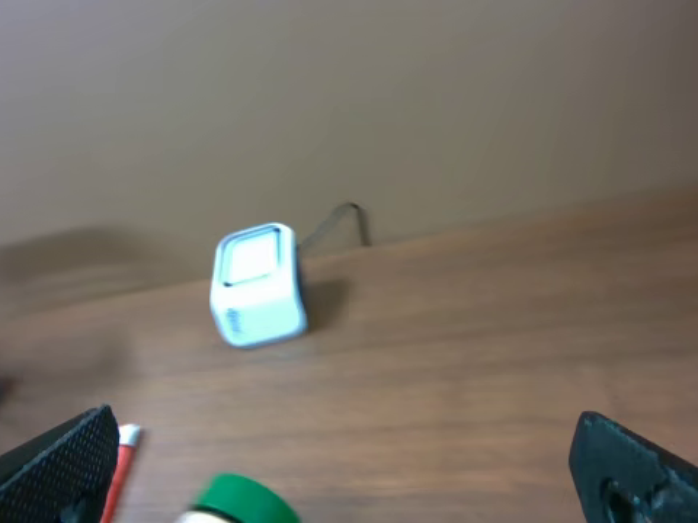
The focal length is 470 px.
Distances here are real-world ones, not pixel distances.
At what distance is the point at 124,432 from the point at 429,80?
48.2cm

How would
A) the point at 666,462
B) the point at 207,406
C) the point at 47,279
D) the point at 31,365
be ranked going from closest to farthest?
1. the point at 666,462
2. the point at 207,406
3. the point at 31,365
4. the point at 47,279

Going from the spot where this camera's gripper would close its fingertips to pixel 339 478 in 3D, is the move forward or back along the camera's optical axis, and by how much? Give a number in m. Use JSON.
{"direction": "forward", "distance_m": 0.222}

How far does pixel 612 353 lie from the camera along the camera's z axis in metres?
0.348

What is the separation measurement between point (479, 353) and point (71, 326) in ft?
1.989

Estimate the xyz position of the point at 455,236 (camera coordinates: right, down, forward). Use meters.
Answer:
(0.136, -0.032, 0.600)

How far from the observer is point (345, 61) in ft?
1.769

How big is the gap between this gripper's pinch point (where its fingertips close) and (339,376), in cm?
32.5

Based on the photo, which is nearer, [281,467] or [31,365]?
[281,467]

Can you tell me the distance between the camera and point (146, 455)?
0.393 meters

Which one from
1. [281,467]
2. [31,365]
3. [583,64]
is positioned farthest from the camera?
[31,365]

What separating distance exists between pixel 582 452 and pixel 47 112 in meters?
0.735

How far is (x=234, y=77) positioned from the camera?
565mm

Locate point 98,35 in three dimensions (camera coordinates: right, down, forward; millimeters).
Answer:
(-304, -275, 564)

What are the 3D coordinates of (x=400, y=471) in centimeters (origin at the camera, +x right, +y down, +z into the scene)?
(3.4, 13.8, 30.9)

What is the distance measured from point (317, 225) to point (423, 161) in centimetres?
16.6

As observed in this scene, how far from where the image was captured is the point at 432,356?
1.320ft

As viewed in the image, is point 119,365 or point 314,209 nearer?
point 119,365

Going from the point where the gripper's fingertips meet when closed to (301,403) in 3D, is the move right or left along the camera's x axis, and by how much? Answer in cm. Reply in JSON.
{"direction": "left", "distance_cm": 3.9}

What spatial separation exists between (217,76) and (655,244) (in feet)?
1.687

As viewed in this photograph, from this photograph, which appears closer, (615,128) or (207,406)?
(207,406)

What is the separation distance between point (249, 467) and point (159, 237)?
1.454 ft

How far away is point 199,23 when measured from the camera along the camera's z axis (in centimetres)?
54.2

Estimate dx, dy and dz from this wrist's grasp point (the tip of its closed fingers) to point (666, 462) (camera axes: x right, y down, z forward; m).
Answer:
(0.049, -0.004, -0.024)

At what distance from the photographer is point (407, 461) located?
31.5 centimetres

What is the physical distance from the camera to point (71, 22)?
56.1 cm

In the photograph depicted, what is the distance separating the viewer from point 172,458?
38.0cm
